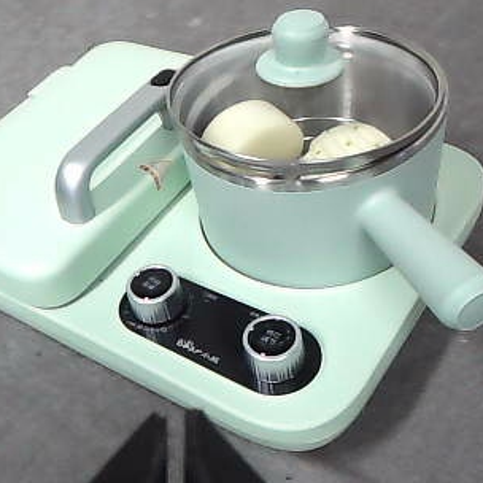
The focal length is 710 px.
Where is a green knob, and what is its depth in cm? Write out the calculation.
Location: (301, 45)
Edges: (300, 10), (300, 86)
Size in the image = 86 - 10 = 76 px
Physical size ≈ 4.3 cm
Distance = focal length * physical size / size in the image = 710 * 4.3 / 76 = 40.2 cm
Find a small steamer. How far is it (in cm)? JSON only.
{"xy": [310, 213], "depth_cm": 38.8}
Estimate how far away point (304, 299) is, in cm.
43.0
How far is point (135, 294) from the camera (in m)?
0.432
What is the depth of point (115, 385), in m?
0.481
